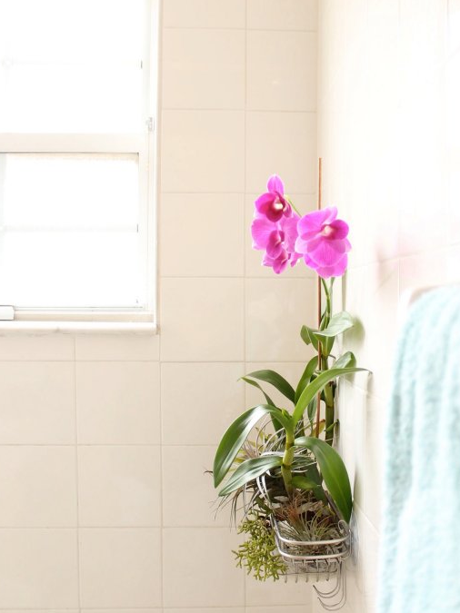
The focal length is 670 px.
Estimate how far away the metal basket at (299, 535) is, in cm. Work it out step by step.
Edge pixels: (259, 478), (338, 610)
Actual size ≈ 28.3 cm
Size in pixels = √((338 - 259)² + (610 - 478)²) = 154 px
Depth = focal length · actual size / size in pixels = 670 · 28.3 / 154 = 123.1 cm
